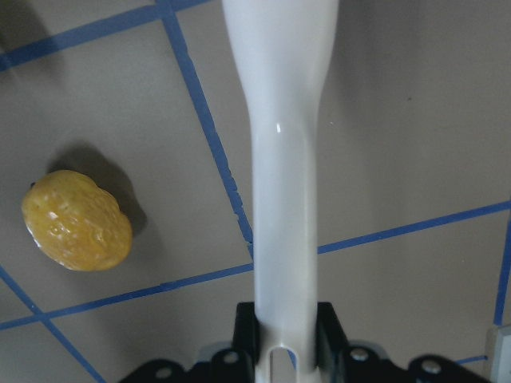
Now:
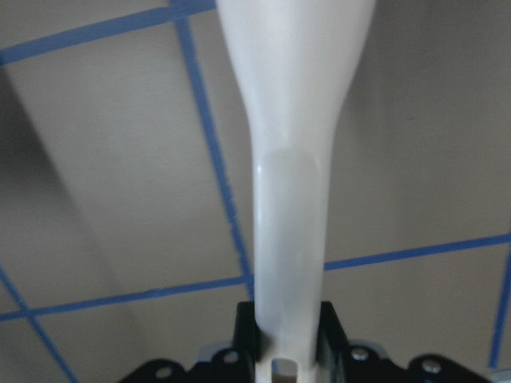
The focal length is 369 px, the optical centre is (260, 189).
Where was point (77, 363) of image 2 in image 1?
[97, 358]
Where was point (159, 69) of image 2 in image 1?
[150, 69]
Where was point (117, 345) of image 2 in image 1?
[134, 338]
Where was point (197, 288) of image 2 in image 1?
[207, 278]
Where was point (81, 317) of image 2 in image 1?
[96, 316]
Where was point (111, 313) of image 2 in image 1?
[125, 310]
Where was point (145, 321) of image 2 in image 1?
[159, 314]
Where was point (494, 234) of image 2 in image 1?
[493, 202]
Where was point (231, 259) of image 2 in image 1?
[238, 249]
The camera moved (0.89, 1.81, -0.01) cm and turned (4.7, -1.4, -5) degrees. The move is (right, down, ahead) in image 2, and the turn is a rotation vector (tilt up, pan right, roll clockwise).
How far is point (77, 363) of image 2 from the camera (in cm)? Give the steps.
Match in image 1: (97, 358)
Lens distortion: small
Without the rotation = (97, 358) rotated by (-4.7, 1.4, 5) degrees = (86, 379)
Parallax in y = 379 - 363 = 16 px
Pixels from centre = 379 - 189 = 190 px
Depth = (focal length * move down - pixels from centre * move ahead) / parallax = (369 * 1.81 - 190 * (-0.01)) / 16 = (667.89 - (-1.9)) / 16 = 669.79 / 16 = 41.9 cm
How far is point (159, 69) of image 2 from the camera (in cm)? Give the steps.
Match in image 1: (150, 69)
Lens distortion: small
Without the rotation = (150, 69) rotated by (-4.7, 1.4, 5) degrees = (171, 94)
Parallax in y = 94 - 69 = 25 px
Pixels from centre = 94 - 189 = -95 px
Depth = (focal length * move down - pixels from centre * move ahead) / parallax = (369 * 1.81 - (-95) * (-0.01)) / 25 = (667.89 - 0.95) / 25 = 666.94 / 25 = 26.7 cm
